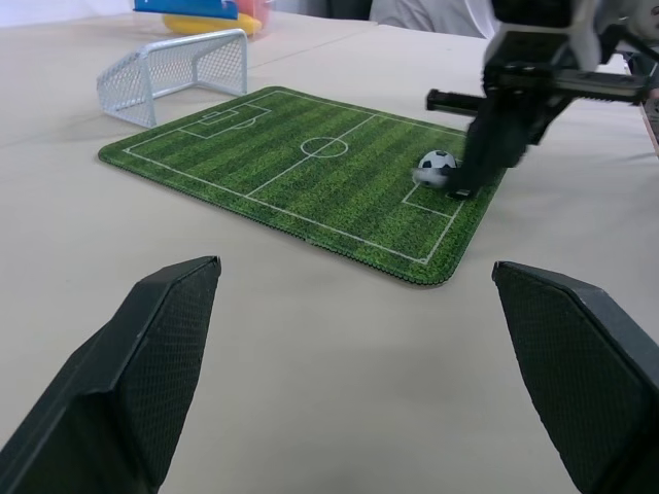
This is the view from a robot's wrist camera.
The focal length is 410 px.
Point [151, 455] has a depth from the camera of 6.4 cm.
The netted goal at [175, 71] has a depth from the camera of 35.0 cm.
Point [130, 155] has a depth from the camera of 26.1 cm.
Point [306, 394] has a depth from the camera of 12.9 cm.
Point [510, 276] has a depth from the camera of 9.5 cm.
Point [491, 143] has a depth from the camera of 21.6 cm.
